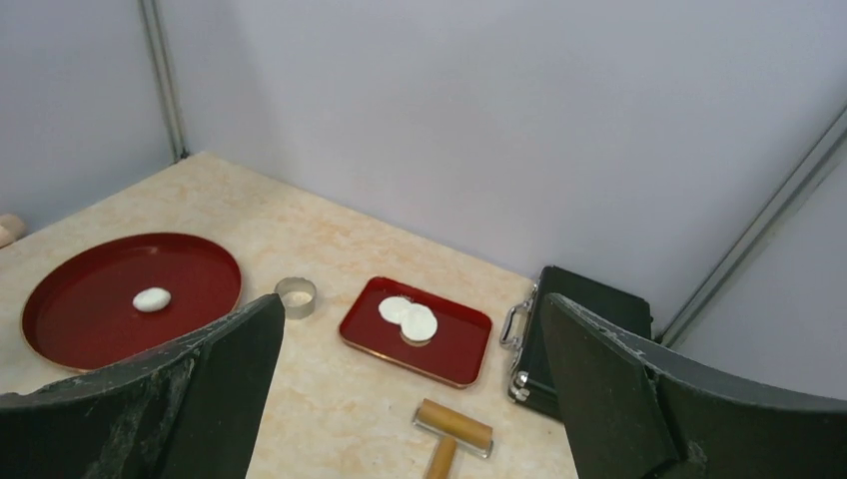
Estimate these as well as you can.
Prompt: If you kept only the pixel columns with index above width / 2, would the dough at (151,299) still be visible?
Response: No.

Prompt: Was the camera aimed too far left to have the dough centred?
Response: No.

